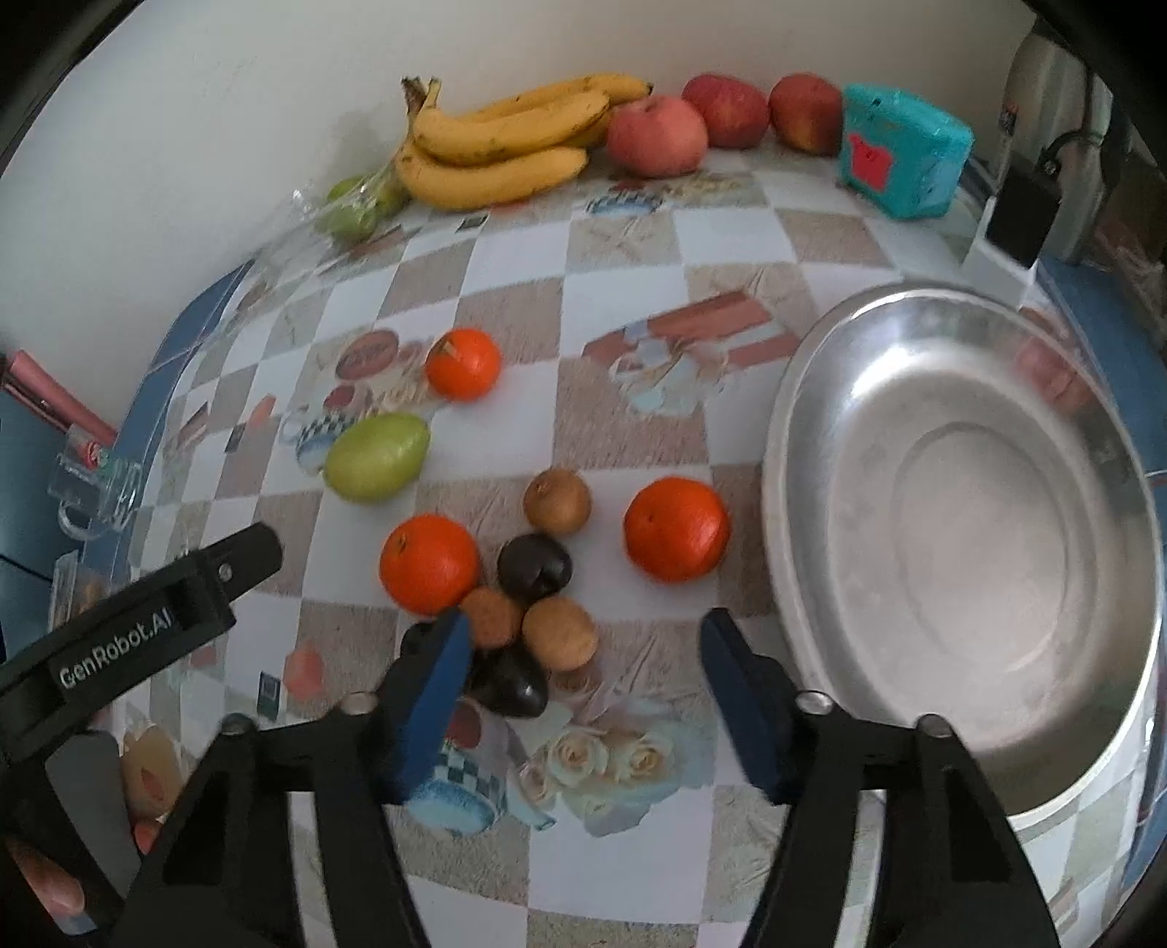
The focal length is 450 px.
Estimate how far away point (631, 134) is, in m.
0.229
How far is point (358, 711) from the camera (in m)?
0.068
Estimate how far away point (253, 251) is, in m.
0.308
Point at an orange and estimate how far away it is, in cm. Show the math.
Position in the image: (678, 521)
Endpoints: (626, 513), (726, 546)
Size in pixels = √((726 - 626)² + (546 - 513)²) = 105 px
True size ≈ 3.5 cm
Depth = focal length × true size / size in pixels = 450 × 3.5 / 105 = 15.0 cm
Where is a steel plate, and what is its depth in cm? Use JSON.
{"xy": [962, 531], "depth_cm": 13.8}
